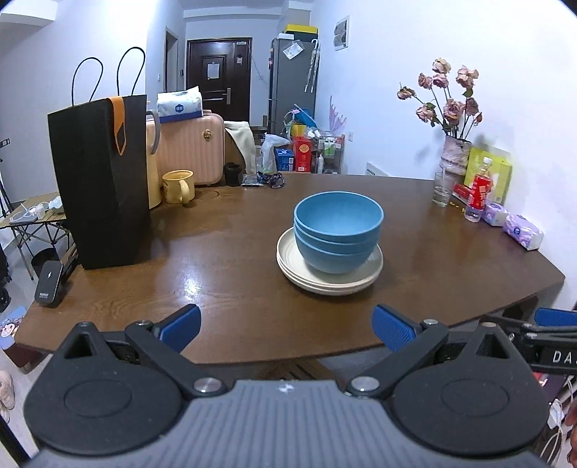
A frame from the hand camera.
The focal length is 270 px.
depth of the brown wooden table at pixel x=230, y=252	55.0 cm.
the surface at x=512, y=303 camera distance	42.7 cm.
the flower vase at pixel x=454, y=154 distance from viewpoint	91.7 cm.
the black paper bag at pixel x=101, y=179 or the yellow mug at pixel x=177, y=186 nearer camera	The black paper bag.
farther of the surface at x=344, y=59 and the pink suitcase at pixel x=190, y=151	The surface at x=344, y=59.
